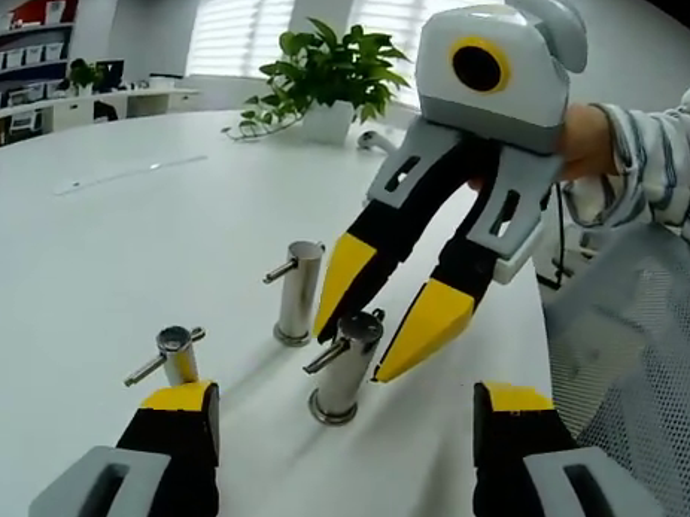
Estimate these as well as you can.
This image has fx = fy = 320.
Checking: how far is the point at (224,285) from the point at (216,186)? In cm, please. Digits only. 22.3
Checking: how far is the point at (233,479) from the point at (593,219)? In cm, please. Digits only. 28.4
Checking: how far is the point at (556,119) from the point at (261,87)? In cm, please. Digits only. 327.5
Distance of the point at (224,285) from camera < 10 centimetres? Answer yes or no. No.
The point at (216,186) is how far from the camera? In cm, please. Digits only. 39.9
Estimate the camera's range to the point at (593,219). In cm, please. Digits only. 18.7
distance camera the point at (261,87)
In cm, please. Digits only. 277.0
